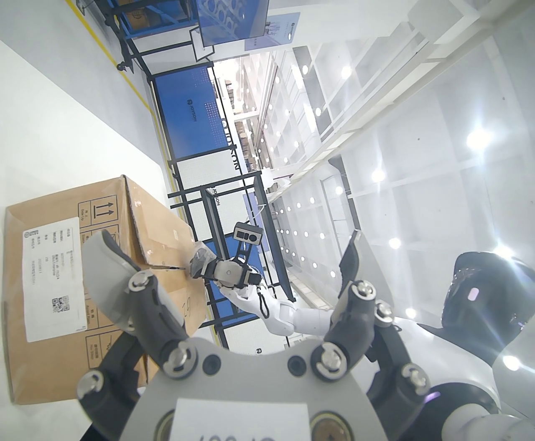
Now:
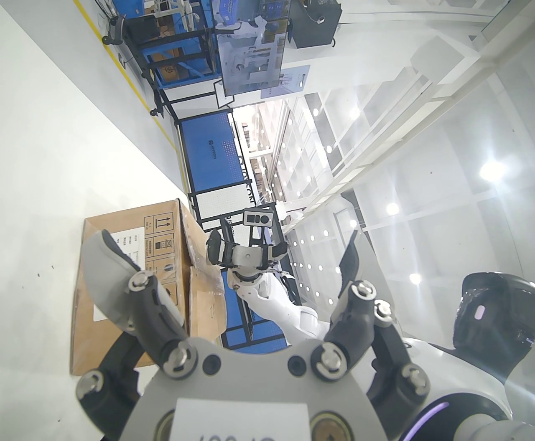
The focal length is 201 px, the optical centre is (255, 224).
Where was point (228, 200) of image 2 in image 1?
[211, 168]
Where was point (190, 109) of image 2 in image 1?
[164, 62]
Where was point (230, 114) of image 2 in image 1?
[210, 69]
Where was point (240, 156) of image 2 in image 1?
[223, 119]
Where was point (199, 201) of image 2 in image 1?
[181, 169]
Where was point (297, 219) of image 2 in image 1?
[284, 186]
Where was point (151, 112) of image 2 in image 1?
[118, 67]
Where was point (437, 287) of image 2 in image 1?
[415, 252]
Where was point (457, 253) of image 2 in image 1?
[437, 220]
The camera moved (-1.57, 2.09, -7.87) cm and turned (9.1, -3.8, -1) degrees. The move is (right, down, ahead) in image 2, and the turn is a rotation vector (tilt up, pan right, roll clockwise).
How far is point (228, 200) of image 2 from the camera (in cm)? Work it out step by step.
Same point in image 1: (211, 168)
Lens distortion: small
Corrected for the turn = (211, 168) rotated by (-9.1, 3.8, 1) degrees = (227, 201)
Disparity in x = 227 - 228 = -1 px, too small to triangulate
Depth by eye ≈ 352.6 cm
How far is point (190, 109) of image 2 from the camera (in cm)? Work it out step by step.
Same point in image 1: (164, 62)
Lens distortion: too large to triangulate
Depth by eye ≈ 349.2 cm
